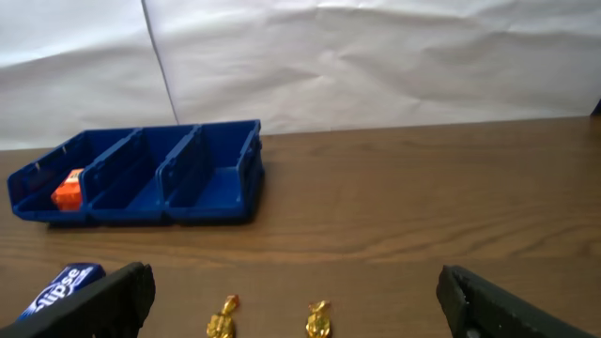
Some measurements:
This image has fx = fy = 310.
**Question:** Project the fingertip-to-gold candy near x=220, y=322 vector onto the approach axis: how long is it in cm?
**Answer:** 9.8

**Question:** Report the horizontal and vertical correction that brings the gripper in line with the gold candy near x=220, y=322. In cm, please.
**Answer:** left: 7.1 / down: 16.8

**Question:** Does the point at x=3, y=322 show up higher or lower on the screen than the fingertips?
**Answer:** lower

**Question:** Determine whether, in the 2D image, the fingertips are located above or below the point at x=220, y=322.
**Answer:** above

